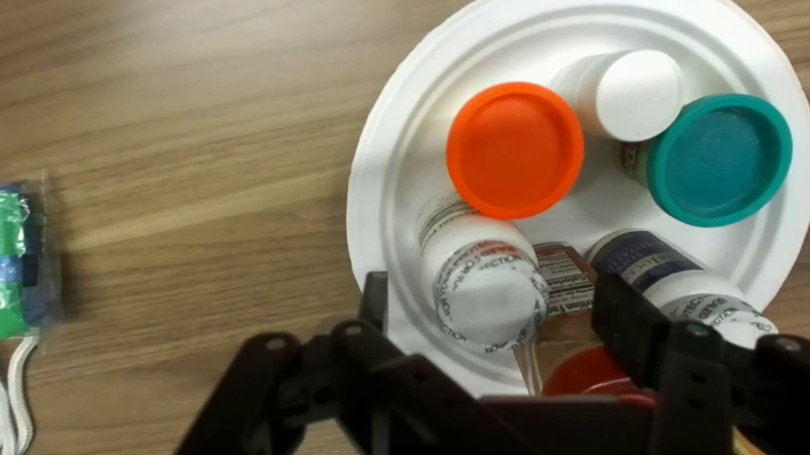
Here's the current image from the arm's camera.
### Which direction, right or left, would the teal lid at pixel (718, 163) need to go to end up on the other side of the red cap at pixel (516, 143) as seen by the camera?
left

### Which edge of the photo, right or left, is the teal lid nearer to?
right

